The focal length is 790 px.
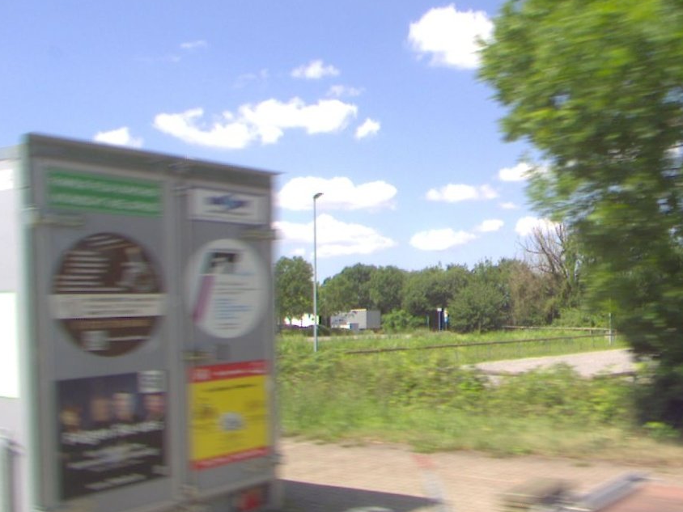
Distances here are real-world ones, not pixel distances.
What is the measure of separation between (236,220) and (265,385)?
1.02 m

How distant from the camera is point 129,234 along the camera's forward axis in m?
4.69

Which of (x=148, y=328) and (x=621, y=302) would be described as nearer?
(x=148, y=328)

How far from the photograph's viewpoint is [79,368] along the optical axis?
4.41 meters

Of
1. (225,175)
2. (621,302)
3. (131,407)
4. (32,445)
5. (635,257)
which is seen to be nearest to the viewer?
(32,445)

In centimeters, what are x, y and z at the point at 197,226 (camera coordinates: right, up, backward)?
(-81, 16, -498)

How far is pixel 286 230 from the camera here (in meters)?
5.19

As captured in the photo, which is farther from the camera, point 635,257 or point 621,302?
point 635,257

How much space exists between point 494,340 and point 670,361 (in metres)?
46.6

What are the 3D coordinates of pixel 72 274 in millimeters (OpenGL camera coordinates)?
(-1318, -107, -4419)

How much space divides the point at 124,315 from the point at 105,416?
0.52 meters

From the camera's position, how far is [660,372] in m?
7.64

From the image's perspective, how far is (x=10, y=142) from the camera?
14.0 feet

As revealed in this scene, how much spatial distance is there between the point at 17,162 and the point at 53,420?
1.23 metres

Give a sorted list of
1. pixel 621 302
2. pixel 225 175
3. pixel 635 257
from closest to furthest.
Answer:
pixel 225 175 < pixel 621 302 < pixel 635 257

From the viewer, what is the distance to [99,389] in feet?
14.8

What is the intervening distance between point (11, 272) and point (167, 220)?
0.83 meters

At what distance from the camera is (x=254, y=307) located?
5287 millimetres

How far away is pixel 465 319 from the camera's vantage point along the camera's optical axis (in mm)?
60477

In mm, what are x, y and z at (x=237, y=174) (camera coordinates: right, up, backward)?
(-609, 475, -5233)

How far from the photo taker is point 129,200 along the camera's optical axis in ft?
15.5

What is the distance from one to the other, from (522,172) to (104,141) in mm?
7279

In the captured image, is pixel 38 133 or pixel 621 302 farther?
pixel 621 302
